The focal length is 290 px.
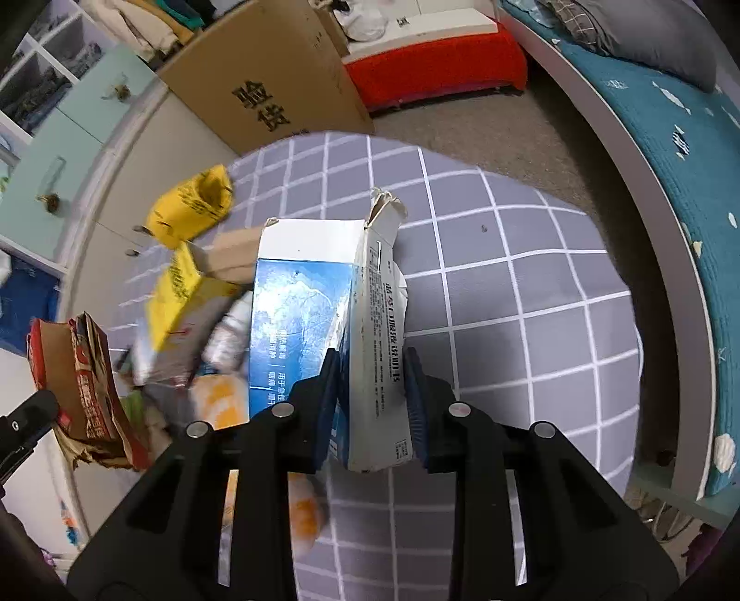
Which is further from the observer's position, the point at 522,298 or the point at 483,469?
the point at 522,298

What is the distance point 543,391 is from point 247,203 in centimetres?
27.1

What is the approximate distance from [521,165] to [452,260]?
100.7 cm

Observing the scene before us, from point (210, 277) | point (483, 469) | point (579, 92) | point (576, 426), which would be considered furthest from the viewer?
point (579, 92)

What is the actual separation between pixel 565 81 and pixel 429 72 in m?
0.568

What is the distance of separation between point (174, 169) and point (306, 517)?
0.912 m

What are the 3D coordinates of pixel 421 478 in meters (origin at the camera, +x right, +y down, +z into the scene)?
(0.026, 0.104, 0.126)

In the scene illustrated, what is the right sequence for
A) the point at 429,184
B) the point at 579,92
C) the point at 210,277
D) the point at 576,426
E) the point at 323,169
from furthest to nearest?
the point at 579,92 → the point at 323,169 → the point at 429,184 → the point at 210,277 → the point at 576,426

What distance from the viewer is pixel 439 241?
165mm

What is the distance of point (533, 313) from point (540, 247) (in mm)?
39

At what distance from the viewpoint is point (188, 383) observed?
199mm

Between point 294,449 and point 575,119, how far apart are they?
145.2cm

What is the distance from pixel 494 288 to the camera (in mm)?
145

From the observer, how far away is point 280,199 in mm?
225

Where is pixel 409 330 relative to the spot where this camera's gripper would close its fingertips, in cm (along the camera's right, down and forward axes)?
(1.9, -1.1, 2.6)

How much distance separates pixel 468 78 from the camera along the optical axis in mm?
949

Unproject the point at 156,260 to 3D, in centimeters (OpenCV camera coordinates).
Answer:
(-27.3, -3.1, 28.2)

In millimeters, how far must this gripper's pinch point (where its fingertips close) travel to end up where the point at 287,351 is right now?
45

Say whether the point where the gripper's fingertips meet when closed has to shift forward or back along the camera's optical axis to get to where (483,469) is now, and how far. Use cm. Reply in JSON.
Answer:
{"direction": "back", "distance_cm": 7.4}

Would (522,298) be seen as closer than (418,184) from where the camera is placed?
Yes

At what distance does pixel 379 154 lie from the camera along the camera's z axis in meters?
0.203

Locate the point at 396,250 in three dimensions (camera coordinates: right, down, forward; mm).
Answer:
(14, -21, 173)

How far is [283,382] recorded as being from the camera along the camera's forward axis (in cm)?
13.4

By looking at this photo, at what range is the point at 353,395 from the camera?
0.102 m

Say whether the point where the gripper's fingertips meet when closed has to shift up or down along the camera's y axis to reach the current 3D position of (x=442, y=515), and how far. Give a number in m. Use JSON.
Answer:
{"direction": "down", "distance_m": 0.088}

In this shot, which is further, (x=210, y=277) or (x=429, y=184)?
(x=429, y=184)

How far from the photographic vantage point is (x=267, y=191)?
0.236m
